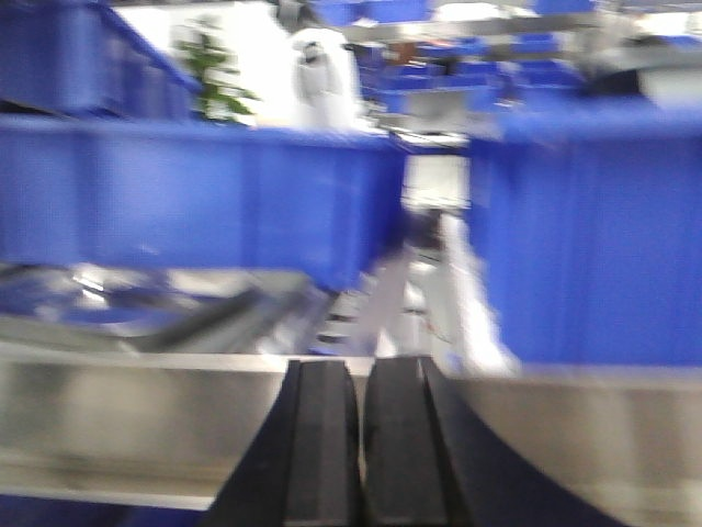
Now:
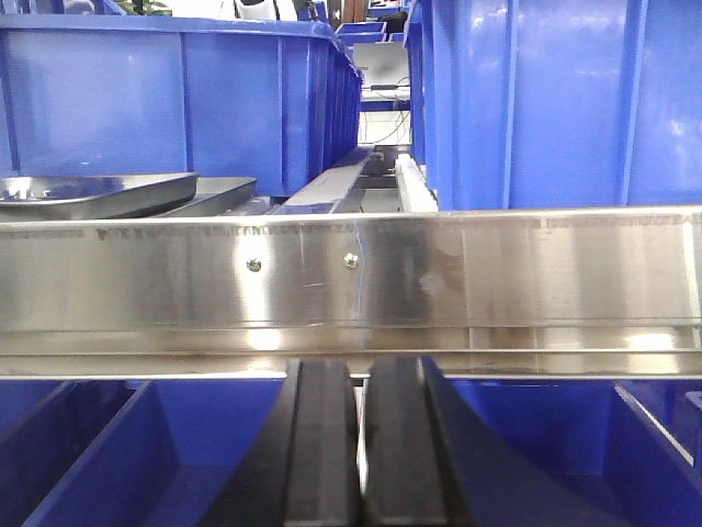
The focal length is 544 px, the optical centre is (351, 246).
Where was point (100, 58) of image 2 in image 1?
[169, 159]
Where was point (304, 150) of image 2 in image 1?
[357, 247]
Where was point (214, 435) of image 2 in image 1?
hidden
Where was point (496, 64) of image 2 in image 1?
[558, 232]
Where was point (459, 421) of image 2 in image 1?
on the gripper
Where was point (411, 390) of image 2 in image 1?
on the gripper
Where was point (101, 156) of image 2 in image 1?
[165, 247]
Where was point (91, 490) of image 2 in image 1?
out of view
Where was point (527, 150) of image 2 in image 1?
[588, 311]
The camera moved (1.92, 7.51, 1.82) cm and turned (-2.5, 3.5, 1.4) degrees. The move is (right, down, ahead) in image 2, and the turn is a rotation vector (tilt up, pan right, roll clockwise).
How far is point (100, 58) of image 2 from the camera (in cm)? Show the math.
Match in image 1: (169, 159)
Lens distortion: small
With the camera's turn undone = (169, 159) rotated by (2.5, -3.5, -1.4) degrees = (127, 137)
Shift in y = 137 − 58 = 79 px
Pixels from centre = 137 − 246 = -109 px
Depth = (focal length × move down − pixels from centre × move ahead) ÷ shift = (544 × 7.51 − (-109) × 1.82) ÷ 79 = (4085.44 − (-198.38)) ÷ 79 = 4283.82 ÷ 79 = 54.2 cm
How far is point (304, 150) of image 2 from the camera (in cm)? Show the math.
Match in image 1: (357, 247)
Lens distortion: small
With the camera's turn undone = (357, 247) rotated by (2.5, -3.5, -1.4) degrees = (323, 223)
Shift in y = 223 − 150 = 73 px
Pixels from centre = 223 − 246 = -23 px
Depth = (focal length × move down − pixels from centre × move ahead) ÷ shift = (544 × 7.51 − (-23) × 1.82) ÷ 73 = (4085.44 − (-41.86)) ÷ 73 = 4127.3 ÷ 73 = 56.5 cm
